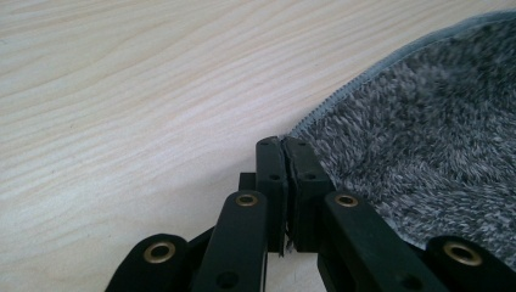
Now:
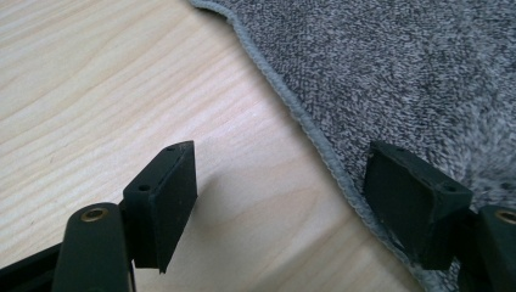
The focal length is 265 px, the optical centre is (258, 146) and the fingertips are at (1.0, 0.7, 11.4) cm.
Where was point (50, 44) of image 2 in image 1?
[74, 34]
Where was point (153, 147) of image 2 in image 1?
[158, 127]
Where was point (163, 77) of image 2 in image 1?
[169, 75]
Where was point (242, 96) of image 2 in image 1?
[229, 98]
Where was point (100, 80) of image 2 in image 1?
[116, 70]
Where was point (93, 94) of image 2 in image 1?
[109, 80]
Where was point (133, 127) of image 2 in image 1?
[142, 109]
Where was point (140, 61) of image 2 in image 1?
[151, 60]
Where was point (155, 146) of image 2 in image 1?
[159, 126]
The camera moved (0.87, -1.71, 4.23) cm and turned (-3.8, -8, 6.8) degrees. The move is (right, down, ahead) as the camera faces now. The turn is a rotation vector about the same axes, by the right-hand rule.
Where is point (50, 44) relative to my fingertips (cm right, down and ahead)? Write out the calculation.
Same point in image 1: (74, 34)
Lens distortion: small
With the camera's turn undone = (74, 34) rotated by (3.8, 8, -6.8) degrees = (108, 43)
Parallax in x = 108 - 50 = 58 px
Pixels from centre = 108 - 258 = -150 px
Depth = (focal length * move right - pixels from centre * move ahead) / parallax = (265 * 0.87 - (-150) * 4.23) / 58 = (230.55 - (-634.5)) / 58 = 865.05 / 58 = 14.9 cm
Right of the camera = (x - centre x) * depth / focal length = (50 - 258) * 14.9 / 265 = -11.7 cm
Down from the camera = (y - centre y) * depth / focal length = (44 - 146) * 14.9 / 265 = -5.7 cm
From the fingertips = (right, down, depth) - fingertips = (-11.7, -5.7, 14.9) - (1.0, 0.7, 11.4) = (-12.7, -6.4, 3.5) cm
Between the fingers? no
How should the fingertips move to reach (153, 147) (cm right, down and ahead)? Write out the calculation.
Same point in image 1: (158, 127)
Lens distortion: small
With the camera's turn undone = (158, 127) rotated by (3.8, 8, -6.8) degrees = (195, 120)
Parallax in x = 195 - 153 = 42 px
Pixels from centre = 195 - 258 = -63 px
Depth = (focal length * move right - pixels from centre * move ahead) / parallax = (265 * 0.87 - (-63) * 4.23) / 42 = (230.55 - (-266.49)) / 42 = 497.04 / 42 = 11.8 cm
Right of the camera = (x - centre x) * depth / focal length = (153 - 258) * 11.8 / 265 = -4.7 cm
Down from the camera = (y - centre y) * depth / focal length = (147 - 146) * 11.8 / 265 = 0.0 cm
From the fingertips = (right, down, depth) - fingertips = (-4.7, 0.0, 11.8) - (1.0, 0.7, 11.4) = (-5.7, -0.7, 0.4) cm
Between the fingers? no
